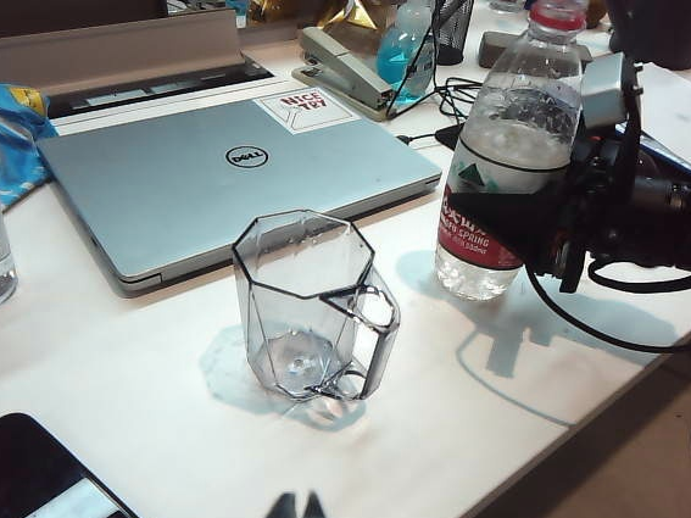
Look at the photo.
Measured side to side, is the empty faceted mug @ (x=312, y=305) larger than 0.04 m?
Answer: Yes
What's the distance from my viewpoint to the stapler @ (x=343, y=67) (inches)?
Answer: 26.7 in
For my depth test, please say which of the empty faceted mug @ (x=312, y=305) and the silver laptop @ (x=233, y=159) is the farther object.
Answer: The silver laptop
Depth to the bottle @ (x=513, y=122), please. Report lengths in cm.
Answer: 34.1 cm
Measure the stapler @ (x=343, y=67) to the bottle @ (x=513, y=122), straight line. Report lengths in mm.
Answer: 395 mm
